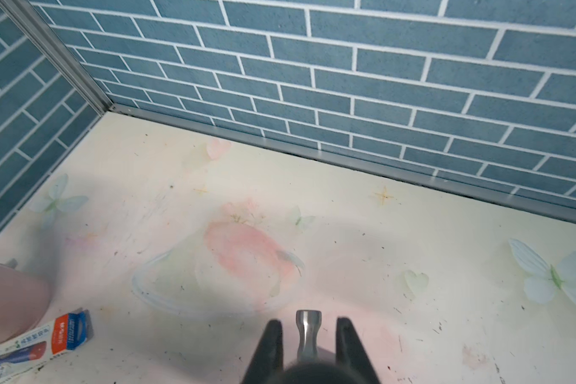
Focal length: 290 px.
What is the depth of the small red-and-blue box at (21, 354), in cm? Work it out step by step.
Physical size ≈ 5.0 cm
Endpoints: (14, 339), (29, 370)
Size in pixels = √((29 − 14)² + (370 − 339)²) = 34 px
Depth = focal length × physical size / size in pixels = 290 × 5.0 / 34 = 42.6 cm
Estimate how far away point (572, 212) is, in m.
0.459
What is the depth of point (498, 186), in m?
0.486
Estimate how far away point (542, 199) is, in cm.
47.5
